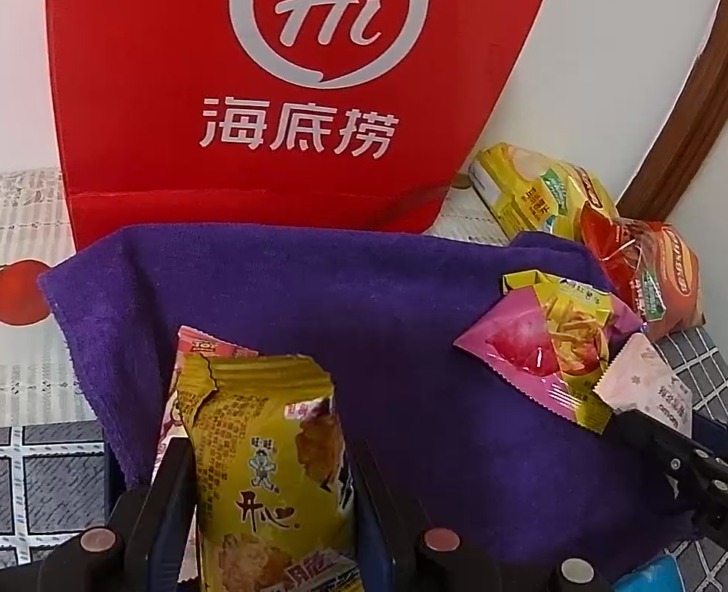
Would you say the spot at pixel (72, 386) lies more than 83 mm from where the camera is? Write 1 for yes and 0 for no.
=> 1
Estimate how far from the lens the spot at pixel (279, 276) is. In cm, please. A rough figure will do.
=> 24 cm
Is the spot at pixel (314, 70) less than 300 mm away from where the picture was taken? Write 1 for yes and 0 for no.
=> 1
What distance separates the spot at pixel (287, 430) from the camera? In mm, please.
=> 92 mm
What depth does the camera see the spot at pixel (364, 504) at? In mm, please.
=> 94 mm
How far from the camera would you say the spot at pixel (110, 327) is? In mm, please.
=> 165 mm
